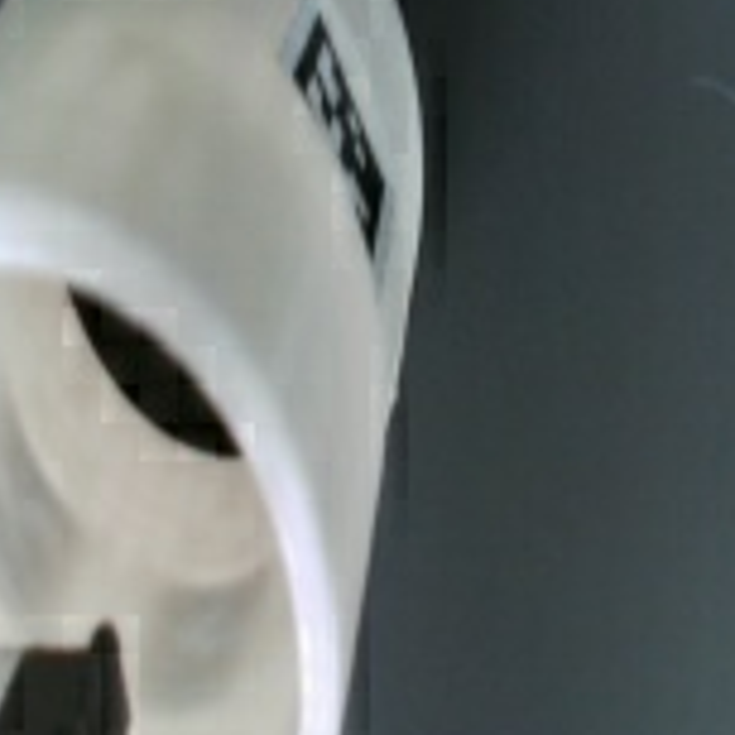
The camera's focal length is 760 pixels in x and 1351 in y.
What's the z-distance of the point at (319,607) from the camera?
Answer:
Approximately 8.4 centimetres.
What's the z-distance of the point at (122,367) from the camera?
Answer:
Approximately 18.4 centimetres.
What's the z-distance of the point at (271,703) from the camera?
Answer:
Approximately 12.8 centimetres.
What's the z-distance of the point at (540,281) from the camera?
Answer:
Approximately 17.9 centimetres.
What's the z-distance of the point at (170,151) from the camera?
Answer:
Approximately 8.5 centimetres.
